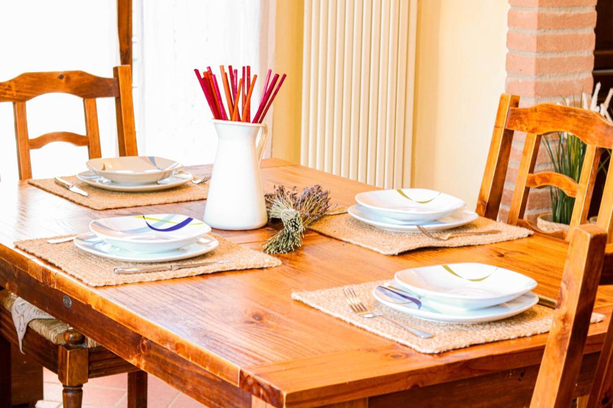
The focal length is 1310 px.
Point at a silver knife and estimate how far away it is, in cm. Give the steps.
Position in the image: (161, 268)
Edge pixels: (115, 271), (229, 261)
Size in pixels = √((229 − 115)² + (271 − 261)²) = 114 px
True size ≈ 20.5 cm
Depth = focal length × true size ÷ size in pixels = 1310 × 20.5 ÷ 114 = 235.6 cm
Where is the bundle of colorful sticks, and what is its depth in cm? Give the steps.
Position in the image: (238, 94)
Edge pixels: (202, 89), (273, 98)
Size in pixels = √((273 − 202)² + (98 − 89)²) = 72 px
True size ≈ 14.4 cm
Depth = focal length × true size ÷ size in pixels = 1310 × 14.4 ÷ 72 = 262.0 cm
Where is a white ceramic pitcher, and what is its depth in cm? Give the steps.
Position in the image: (237, 178)
Edge pixels: (233, 228), (241, 122)
Size in pixels = √((241 − 233)² + (228 − 122)²) = 106 px
True size ≈ 21.7 cm
Depth = focal length × true size ÷ size in pixels = 1310 × 21.7 ÷ 106 = 268.2 cm
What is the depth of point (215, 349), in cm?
199.4
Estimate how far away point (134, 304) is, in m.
2.181
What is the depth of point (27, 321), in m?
2.890
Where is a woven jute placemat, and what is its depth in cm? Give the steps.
Position in the image: (439, 329)
Edge pixels: (291, 298), (601, 320)
Size in pixels = √((601 − 291)² + (320 − 298)²) = 311 px
True size ≈ 49.6 cm
Depth = focal length × true size ÷ size in pixels = 1310 × 49.6 ÷ 311 = 208.9 cm
